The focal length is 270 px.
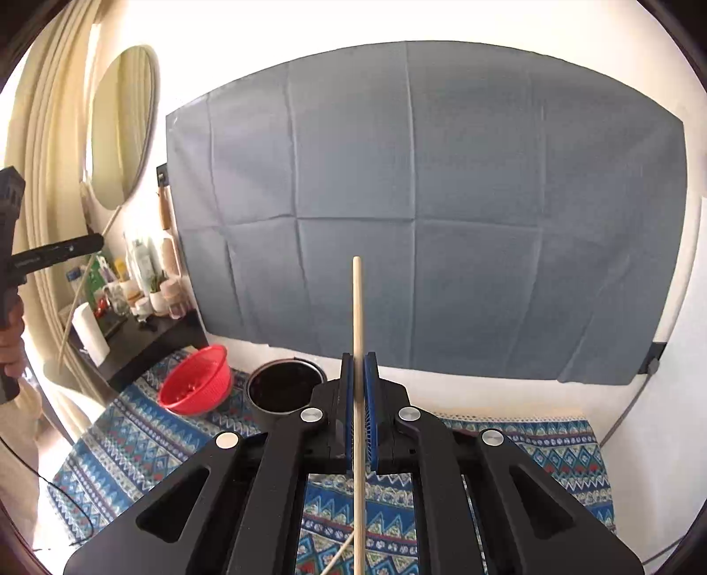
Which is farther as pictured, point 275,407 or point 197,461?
point 275,407

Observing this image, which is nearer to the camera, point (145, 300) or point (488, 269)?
point (488, 269)

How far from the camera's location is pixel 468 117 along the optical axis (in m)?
0.312

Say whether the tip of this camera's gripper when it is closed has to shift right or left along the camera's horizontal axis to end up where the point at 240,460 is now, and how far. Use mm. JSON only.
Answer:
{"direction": "left", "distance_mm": 32}

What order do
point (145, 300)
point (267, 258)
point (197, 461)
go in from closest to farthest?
point (197, 461)
point (267, 258)
point (145, 300)

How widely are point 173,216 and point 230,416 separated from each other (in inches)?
20.22

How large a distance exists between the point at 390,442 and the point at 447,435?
17mm

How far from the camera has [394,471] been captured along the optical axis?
0.216 ft

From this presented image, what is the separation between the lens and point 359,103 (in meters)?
0.350

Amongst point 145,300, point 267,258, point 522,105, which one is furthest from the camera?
point 145,300

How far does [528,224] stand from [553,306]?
0.518 ft

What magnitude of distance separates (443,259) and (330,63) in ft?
1.256

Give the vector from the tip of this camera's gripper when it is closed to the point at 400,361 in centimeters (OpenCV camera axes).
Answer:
(9.6, 9.9, 40.9)

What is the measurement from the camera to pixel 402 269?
449 millimetres

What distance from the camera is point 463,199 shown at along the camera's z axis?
1.212 ft

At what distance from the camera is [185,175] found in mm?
511

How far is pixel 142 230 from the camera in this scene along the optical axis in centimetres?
63.8

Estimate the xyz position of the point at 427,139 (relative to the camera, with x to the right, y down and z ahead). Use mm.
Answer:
(112, -230, 348)

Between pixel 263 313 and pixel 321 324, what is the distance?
150 mm

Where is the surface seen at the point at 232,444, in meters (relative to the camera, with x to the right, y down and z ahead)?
(-0.034, 0.042, 0.063)

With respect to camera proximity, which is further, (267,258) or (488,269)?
(267,258)

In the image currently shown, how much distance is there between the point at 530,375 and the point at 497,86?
1.745ft

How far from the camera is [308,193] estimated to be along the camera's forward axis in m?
0.443

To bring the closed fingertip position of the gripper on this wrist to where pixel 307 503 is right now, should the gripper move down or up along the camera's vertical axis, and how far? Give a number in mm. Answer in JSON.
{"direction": "down", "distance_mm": 261}

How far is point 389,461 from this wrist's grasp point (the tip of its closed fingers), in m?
0.066

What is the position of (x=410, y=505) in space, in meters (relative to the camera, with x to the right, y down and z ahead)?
(0.081, 0.294, 0.289)

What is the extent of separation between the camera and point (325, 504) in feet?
0.979
